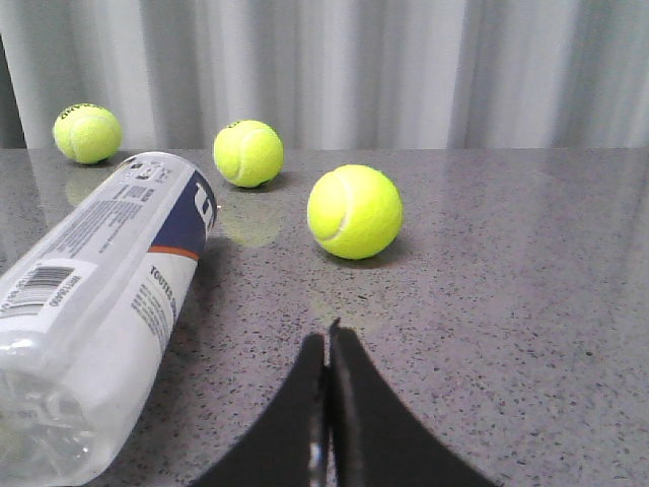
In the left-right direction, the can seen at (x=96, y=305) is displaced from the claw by 8.6 cm to the left.
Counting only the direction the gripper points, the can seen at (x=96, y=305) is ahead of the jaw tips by 6.4 cm.
